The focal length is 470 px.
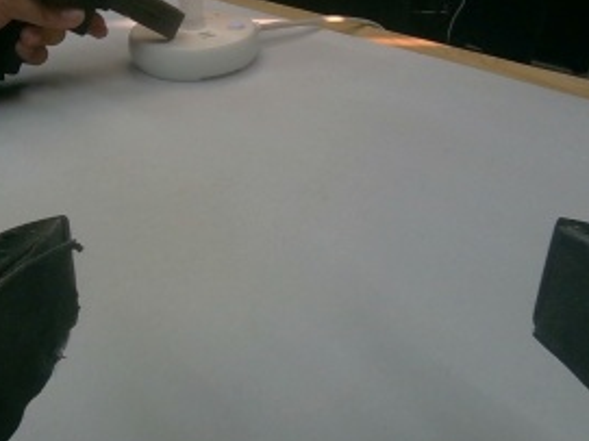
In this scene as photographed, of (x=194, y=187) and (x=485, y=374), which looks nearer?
(x=485, y=374)

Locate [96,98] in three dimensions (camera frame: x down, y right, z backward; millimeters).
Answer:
(-97, -158, -363)

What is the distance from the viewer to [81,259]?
0.738 ft

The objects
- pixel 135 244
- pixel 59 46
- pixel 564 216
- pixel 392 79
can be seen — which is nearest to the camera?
pixel 135 244

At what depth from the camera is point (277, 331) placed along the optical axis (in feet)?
0.65

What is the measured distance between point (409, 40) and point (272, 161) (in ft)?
1.06

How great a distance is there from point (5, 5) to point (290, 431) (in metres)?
0.33

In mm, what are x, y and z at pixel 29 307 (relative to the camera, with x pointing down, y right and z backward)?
(14, -41, -70)

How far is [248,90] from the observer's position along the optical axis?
1.249ft

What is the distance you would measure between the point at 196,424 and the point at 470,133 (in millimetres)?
265

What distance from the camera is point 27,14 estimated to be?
1.043 ft

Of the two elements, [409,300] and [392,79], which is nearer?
[409,300]

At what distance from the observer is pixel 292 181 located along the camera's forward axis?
28.4cm

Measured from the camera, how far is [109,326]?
0.20m

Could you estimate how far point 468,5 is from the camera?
1472 mm

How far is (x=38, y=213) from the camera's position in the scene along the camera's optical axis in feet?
0.82

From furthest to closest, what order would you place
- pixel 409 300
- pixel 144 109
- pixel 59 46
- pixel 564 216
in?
pixel 59 46 → pixel 144 109 → pixel 564 216 → pixel 409 300

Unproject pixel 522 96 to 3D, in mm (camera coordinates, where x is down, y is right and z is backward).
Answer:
(-97, 177, -381)

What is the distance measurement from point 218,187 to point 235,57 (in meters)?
0.17

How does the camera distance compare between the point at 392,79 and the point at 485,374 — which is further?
the point at 392,79

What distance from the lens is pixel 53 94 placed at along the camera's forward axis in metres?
0.36

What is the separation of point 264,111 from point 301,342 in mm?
206

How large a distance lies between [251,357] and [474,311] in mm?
99
